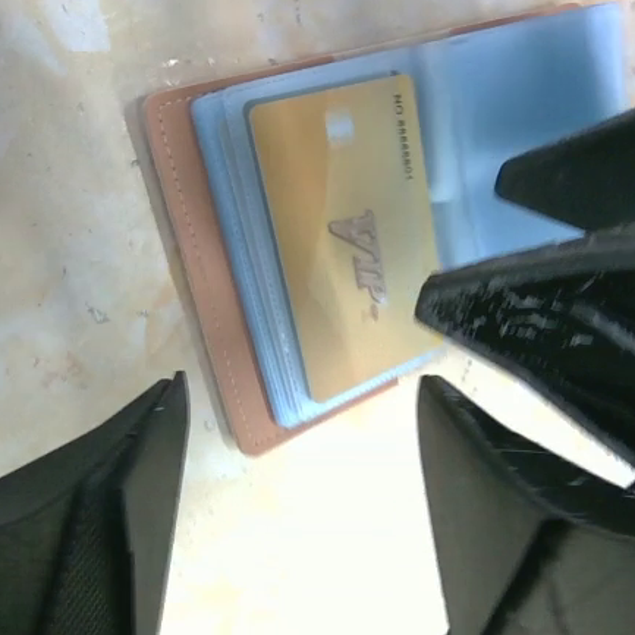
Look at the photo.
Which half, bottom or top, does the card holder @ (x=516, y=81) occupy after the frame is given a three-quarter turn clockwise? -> top
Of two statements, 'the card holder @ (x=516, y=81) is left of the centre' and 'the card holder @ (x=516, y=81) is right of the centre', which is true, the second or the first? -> the second
